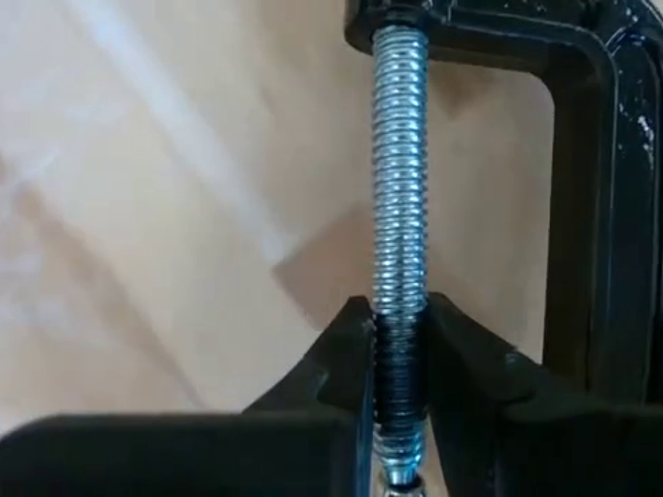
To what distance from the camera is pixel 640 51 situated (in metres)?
0.094

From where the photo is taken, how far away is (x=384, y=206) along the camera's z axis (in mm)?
99

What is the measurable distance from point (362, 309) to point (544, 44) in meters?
0.069

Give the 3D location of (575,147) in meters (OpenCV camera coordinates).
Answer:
(0.058, -0.024, 0.103)

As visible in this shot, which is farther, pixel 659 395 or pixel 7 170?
pixel 7 170

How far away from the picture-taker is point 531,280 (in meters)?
0.134

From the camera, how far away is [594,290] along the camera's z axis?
9.7cm

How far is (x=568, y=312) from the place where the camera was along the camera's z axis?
0.336 feet

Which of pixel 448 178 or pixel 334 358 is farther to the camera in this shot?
pixel 448 178

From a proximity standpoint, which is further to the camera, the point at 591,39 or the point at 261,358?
the point at 261,358

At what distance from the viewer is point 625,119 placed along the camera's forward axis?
9.5cm

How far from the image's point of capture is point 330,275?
130 mm

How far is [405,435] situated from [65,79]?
0.125 m

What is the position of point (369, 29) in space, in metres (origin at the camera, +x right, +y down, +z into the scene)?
(0.009, -0.049, 0.099)

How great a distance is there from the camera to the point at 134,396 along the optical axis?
5.13 inches

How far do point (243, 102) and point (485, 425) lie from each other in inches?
3.99

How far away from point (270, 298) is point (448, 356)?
64 millimetres

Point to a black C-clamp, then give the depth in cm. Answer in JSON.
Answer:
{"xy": [600, 164], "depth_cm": 9.6}
